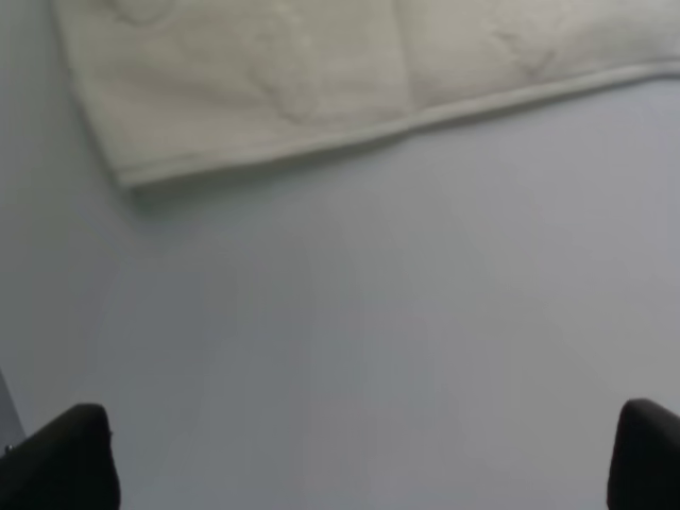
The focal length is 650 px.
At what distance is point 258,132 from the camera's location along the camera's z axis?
239 millimetres

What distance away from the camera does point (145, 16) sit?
232 millimetres

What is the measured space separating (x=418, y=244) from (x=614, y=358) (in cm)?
9.1

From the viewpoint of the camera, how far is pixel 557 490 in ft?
0.90

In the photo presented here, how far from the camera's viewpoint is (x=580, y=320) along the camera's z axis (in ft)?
0.83

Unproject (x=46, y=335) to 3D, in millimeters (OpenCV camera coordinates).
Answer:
(-120, 31, 265)

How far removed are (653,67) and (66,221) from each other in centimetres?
22.3

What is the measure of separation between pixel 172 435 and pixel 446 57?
18.6 cm

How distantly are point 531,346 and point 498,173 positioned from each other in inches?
2.80

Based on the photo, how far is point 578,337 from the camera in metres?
0.26

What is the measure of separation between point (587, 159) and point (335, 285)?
0.10 metres

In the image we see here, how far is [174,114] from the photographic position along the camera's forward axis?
9.37 inches

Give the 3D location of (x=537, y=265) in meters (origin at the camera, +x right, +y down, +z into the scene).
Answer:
(0.075, 0.003, 0.250)

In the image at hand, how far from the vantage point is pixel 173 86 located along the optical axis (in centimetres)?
23.7

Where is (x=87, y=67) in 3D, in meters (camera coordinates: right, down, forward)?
(-0.092, -0.069, 0.236)

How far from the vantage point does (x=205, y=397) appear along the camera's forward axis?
26.9cm

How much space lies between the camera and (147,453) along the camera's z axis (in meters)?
0.28
